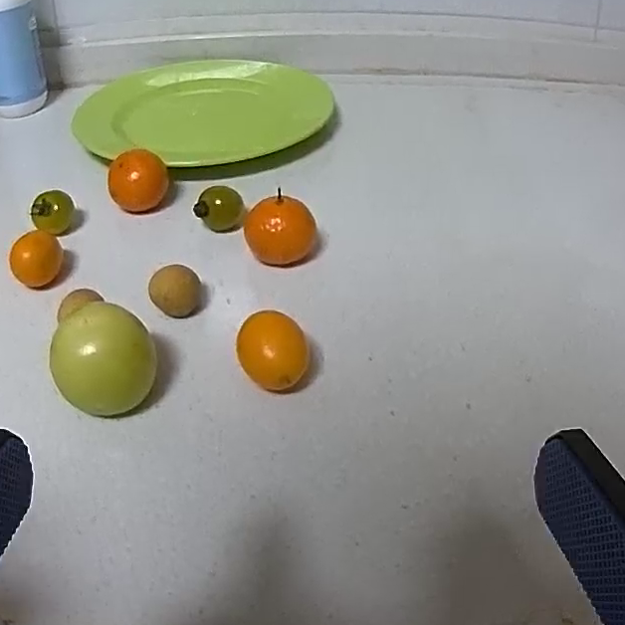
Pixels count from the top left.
Operator: In the image, going from the green plate at x=205, y=110 to the larger green fruit at x=101, y=353, is the direction up or down?
A) up
B) down
Robot: B
Operator: Is the larger green fruit at x=101, y=353 narrow enough to grasp if the fingers open to 100 mm?
A) Yes
B) No
Robot: A
Operator: Quick one: is the larger green fruit at x=101, y=353 farther from the lens than the green plate at x=205, y=110, or closer?
A) closer
B) farther
Robot: A
Operator: Keeping the camera still, which direction would the green plate at x=205, y=110 have to move to be centred left-to-right in the image? Choose left or right.
A) right
B) left
Robot: A
